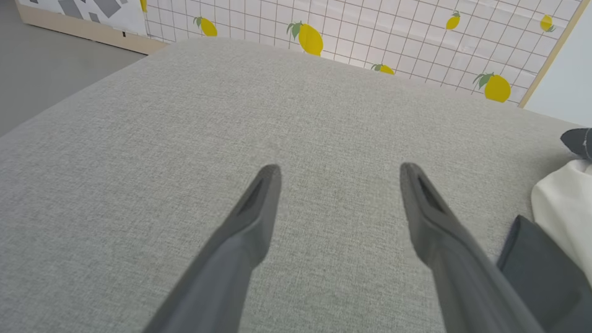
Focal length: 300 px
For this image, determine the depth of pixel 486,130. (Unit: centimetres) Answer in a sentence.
Along the camera's viewing axis, pixel 486,130 is 30.9 centimetres out.
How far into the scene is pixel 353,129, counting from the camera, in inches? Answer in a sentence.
Relative to the camera, pixel 353,129 sits at a depth of 11.0 inches.
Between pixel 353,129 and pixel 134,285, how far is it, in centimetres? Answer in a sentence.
In the real scene, pixel 134,285 and pixel 353,129 are separated by 20.3 centimetres, point to point.
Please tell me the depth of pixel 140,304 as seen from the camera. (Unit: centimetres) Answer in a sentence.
From the viewpoint of this photo, pixel 140,304 is 16.3 centimetres away.
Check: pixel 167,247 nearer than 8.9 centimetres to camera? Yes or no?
no
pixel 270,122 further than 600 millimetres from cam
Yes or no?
no
